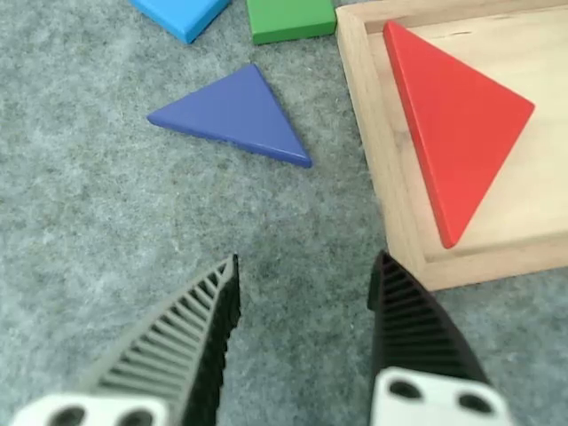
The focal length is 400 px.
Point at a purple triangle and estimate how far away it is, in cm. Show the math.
Pixel: (235, 116)
Endpoints: (229, 142), (251, 63)
Span in pixels = sqrt((251 - 229)^2 + (142 - 63)^2) = 82 px
Physical span: about 2.8 cm
Depth = focal length * physical span / span in pixels = 400 * 2.8 / 82 = 13.7 cm
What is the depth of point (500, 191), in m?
0.127
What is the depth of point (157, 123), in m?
0.129
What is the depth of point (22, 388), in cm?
11.1
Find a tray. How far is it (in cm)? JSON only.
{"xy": [395, 223], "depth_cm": 11.9}
